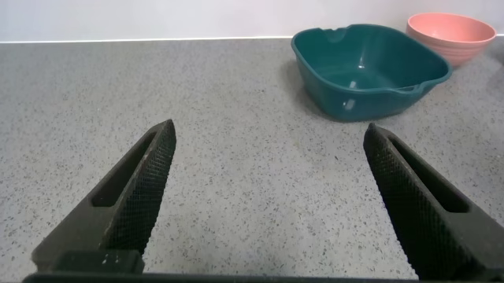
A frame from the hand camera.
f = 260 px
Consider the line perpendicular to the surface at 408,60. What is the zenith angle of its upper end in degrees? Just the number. 75
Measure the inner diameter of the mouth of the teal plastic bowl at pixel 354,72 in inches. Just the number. 8.0
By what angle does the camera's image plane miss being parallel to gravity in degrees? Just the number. 46
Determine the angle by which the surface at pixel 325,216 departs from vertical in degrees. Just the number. 90
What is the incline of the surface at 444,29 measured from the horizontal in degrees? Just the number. 55
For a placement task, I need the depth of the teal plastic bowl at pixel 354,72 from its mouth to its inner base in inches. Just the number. 3.0
